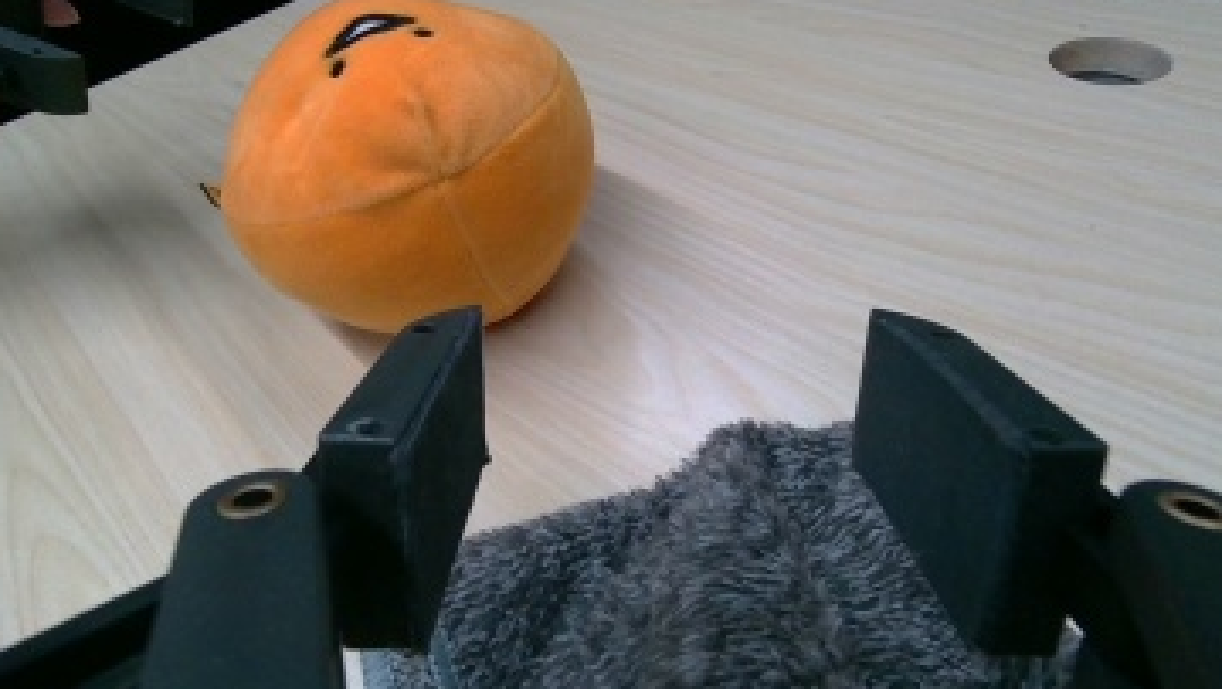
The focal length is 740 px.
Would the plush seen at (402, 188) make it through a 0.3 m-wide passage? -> Yes
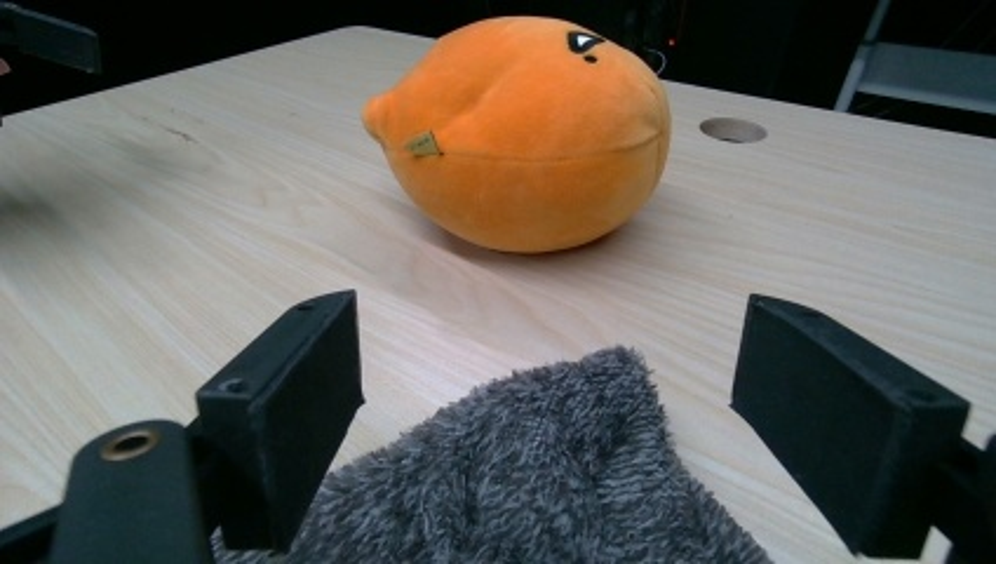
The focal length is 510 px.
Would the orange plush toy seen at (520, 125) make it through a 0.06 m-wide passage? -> No
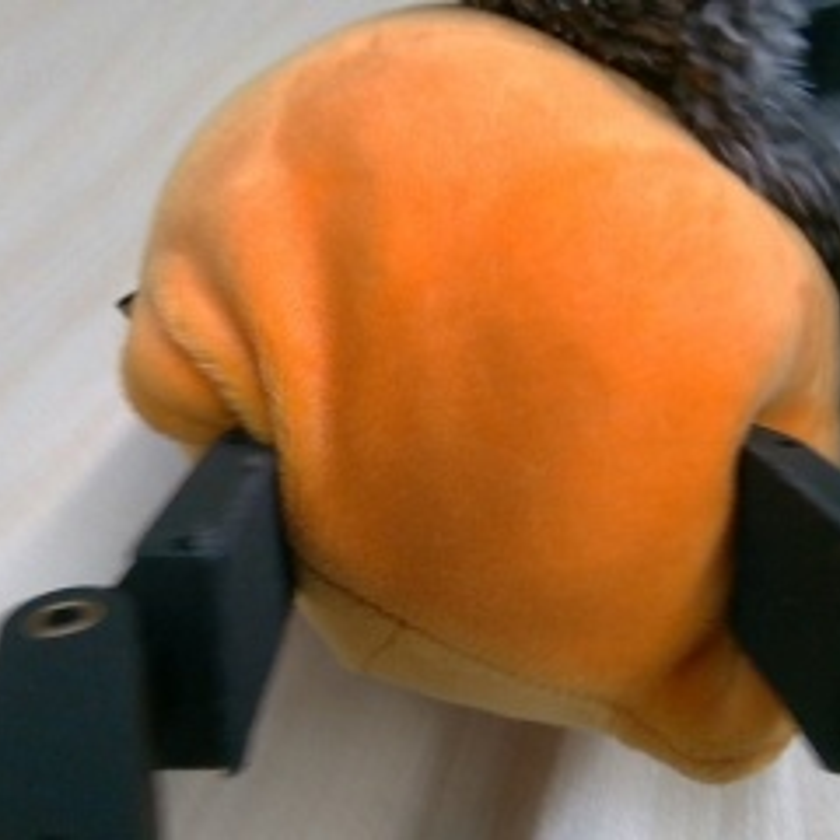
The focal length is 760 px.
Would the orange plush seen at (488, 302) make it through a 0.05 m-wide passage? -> No
